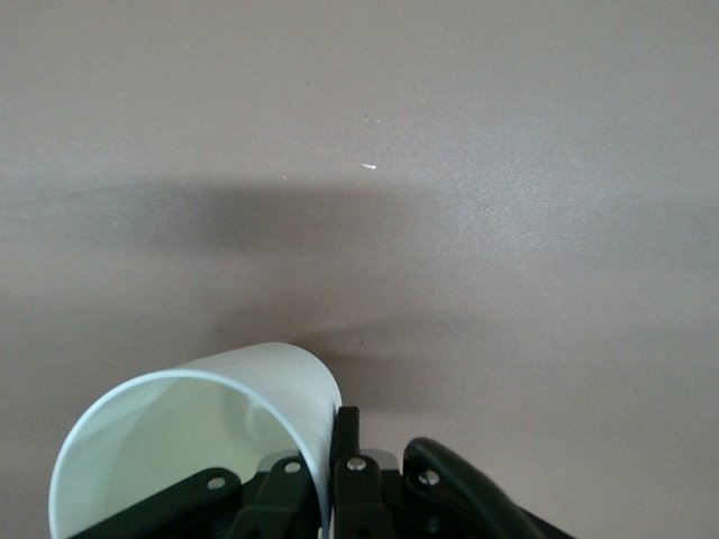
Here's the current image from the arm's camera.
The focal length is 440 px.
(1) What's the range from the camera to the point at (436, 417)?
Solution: 0.212 m
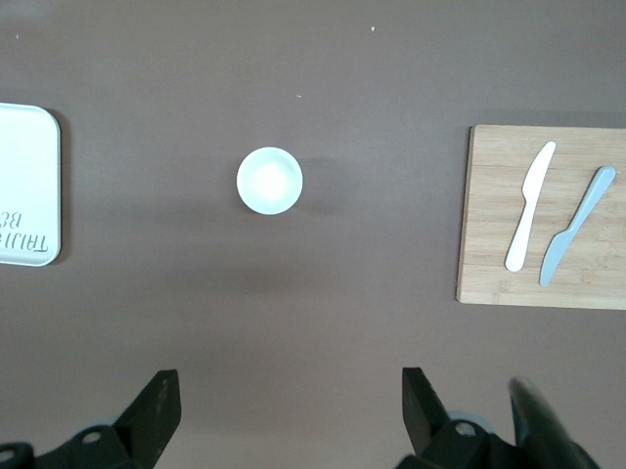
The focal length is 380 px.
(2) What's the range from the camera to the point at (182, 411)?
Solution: 0.566 m
